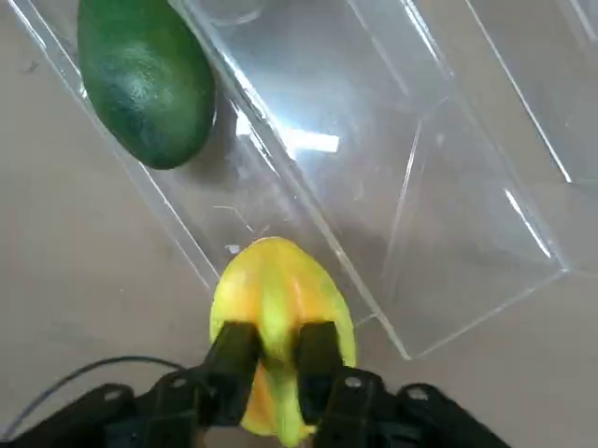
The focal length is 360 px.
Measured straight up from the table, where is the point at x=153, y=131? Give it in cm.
8.1

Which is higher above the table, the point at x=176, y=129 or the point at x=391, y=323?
point at x=176, y=129

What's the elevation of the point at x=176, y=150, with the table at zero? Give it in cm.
7.3

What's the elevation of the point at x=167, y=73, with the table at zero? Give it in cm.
8.2

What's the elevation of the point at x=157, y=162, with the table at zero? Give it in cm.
7.2

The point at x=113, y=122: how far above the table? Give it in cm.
7.9

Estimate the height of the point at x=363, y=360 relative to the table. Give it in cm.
0.0

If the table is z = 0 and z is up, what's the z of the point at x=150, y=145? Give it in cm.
7.8

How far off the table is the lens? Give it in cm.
24.2

